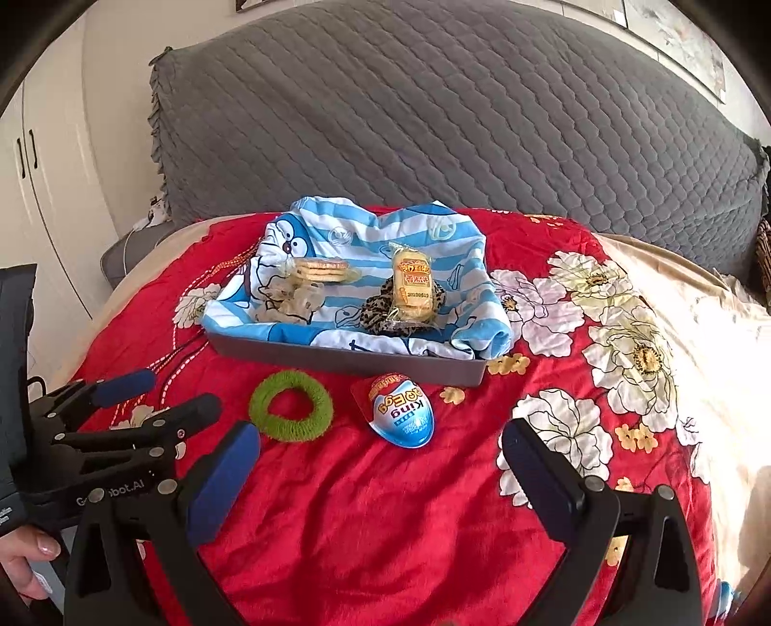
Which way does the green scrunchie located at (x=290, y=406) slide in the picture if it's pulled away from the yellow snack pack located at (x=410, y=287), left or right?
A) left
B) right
A
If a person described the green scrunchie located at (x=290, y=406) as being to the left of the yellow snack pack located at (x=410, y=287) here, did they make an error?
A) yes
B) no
B
